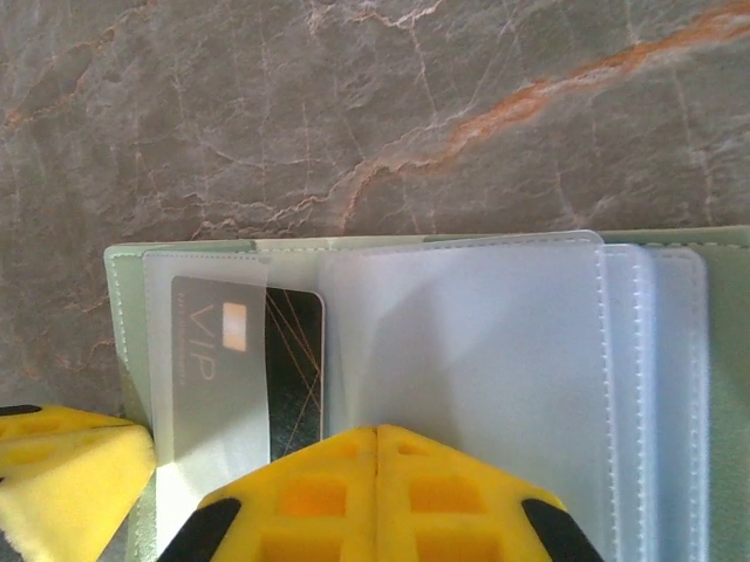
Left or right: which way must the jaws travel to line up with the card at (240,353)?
left
